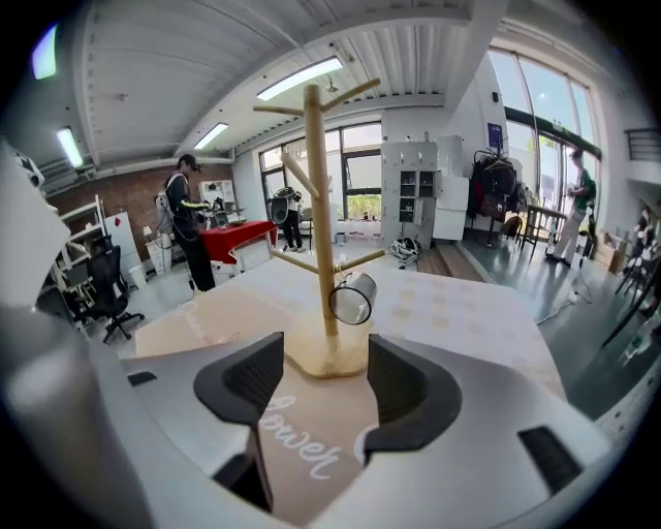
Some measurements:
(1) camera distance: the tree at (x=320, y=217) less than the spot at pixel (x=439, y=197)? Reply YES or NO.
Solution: YES
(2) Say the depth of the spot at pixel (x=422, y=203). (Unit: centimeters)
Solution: Around 212.2 cm.
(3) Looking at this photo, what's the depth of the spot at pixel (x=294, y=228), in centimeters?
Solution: It's roughly 310.7 cm from the lens.
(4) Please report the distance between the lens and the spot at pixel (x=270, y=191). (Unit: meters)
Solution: 4.361 m from the camera.
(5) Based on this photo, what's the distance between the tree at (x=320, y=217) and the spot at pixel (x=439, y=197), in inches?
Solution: It comes to 105.7 in.
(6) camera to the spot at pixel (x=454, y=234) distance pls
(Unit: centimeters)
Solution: Depth: 212.0 cm.
